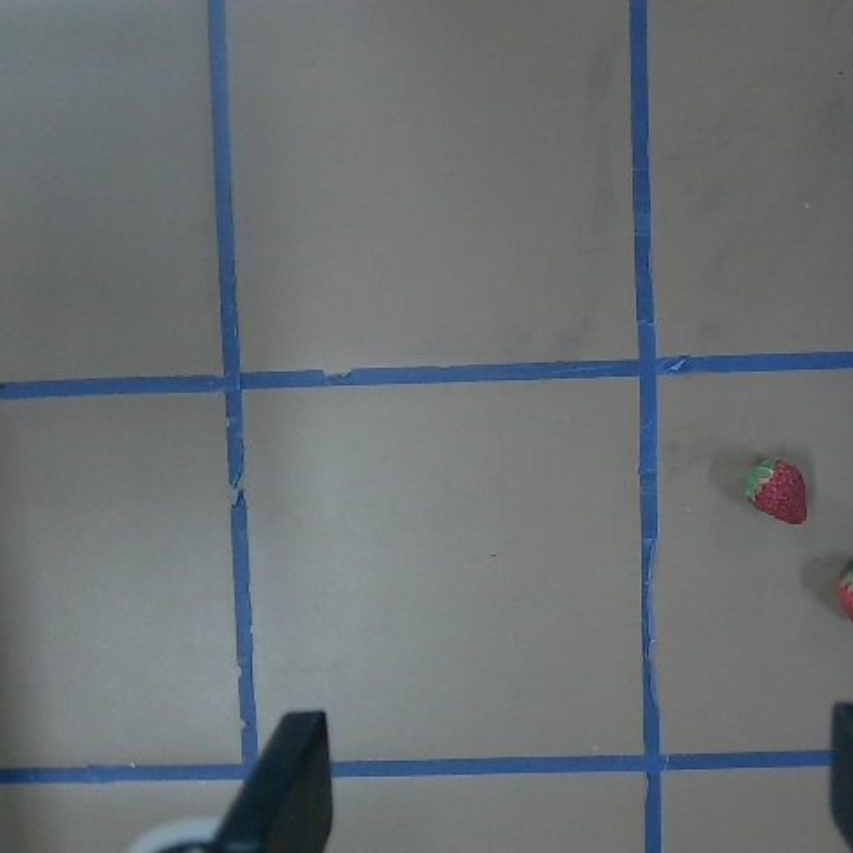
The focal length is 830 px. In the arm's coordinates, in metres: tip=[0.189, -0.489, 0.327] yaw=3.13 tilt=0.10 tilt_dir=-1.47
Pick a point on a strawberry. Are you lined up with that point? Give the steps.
Strawberry: at (777, 489)
Spot straight below the gripper: (546, 526)
Error right in the picture ≈ 0.129 m
Error up in the picture ≈ 0.021 m
Picture right, in the arm's axes = (cos(yaw), sin(yaw)) = (cos(3.13), sin(3.13)) = (-1.000, 0.012)
Picture up, in the arm's axes = (-sin(yaw), cos(yaw)) = (-0.012, -1.000)
Move = error right × picture right + error up × picture up = 0.129 × (-1.000, 0.012) + 0.021 × (-0.012, -1.000) = (-0.129, -0.019) m
New position = tip + move = (0.189, -0.489) + (-0.129, -0.019) = (0.060, -0.508) m
Length of the move = √((-0.129)² + (-0.019)²) = 0.130 m
Lined up (within 0.02 m)? 0.130 ≥ 0.02, so no
